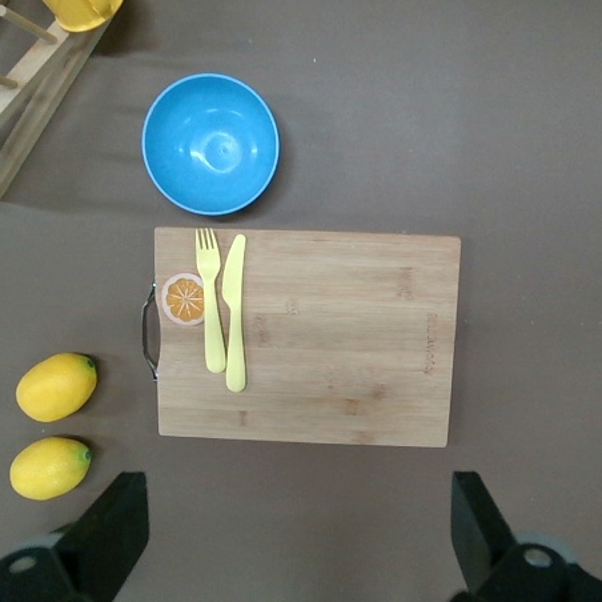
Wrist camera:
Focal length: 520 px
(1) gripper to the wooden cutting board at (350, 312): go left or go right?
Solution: right
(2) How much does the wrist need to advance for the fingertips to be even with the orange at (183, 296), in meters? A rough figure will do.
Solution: 0.40
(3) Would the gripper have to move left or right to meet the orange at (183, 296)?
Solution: left
